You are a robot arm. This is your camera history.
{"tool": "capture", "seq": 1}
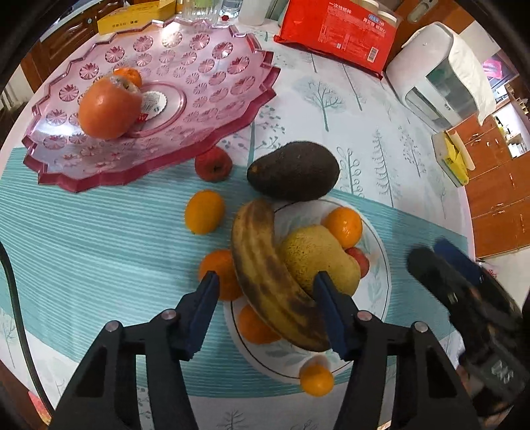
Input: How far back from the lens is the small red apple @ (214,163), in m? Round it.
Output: 0.16 m.
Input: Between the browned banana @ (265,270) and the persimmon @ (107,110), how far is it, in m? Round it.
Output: 0.19 m.
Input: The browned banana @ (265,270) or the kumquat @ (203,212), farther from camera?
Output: The kumquat.
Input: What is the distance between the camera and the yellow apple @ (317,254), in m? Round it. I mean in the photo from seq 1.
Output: 0.13 m.
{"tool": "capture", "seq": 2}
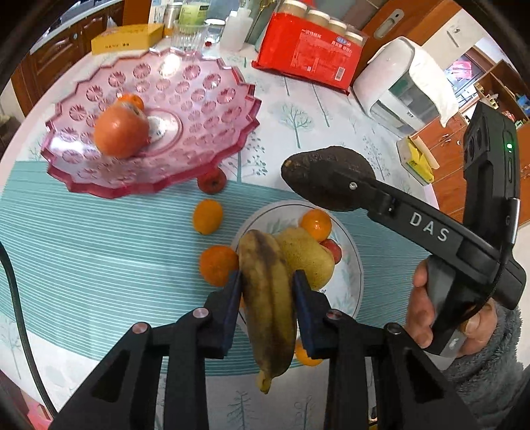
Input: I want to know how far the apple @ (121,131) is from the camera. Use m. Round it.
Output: 0.16 m.
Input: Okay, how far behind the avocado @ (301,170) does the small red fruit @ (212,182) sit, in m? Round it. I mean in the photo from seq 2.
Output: 0.06 m.
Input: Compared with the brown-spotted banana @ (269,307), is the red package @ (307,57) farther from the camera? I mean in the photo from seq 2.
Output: Yes.
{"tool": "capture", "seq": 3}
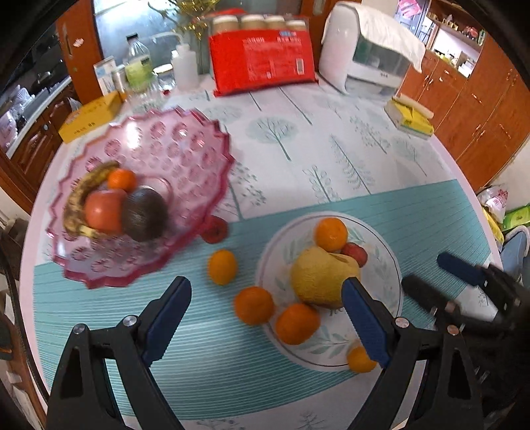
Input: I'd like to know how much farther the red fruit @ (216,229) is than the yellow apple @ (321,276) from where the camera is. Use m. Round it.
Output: 0.05 m.
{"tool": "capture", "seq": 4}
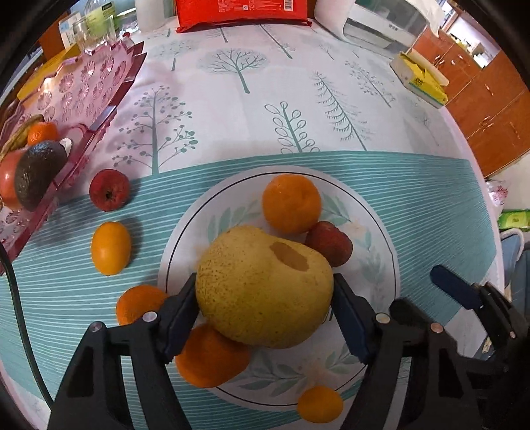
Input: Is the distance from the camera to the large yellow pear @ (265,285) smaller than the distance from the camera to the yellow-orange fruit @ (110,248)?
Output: Yes.
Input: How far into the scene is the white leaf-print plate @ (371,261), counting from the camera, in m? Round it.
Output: 0.16 m.
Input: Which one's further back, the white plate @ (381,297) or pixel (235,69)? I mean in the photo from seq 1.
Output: The white plate @ (381,297).
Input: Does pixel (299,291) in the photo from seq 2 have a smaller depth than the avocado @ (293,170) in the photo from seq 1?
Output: Yes.
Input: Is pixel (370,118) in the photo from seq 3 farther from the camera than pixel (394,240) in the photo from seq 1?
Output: Yes.
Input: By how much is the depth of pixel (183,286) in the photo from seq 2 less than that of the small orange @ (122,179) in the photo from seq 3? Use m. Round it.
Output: 0.04 m.
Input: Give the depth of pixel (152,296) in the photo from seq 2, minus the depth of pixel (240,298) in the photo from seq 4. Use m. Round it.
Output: 0.10 m.
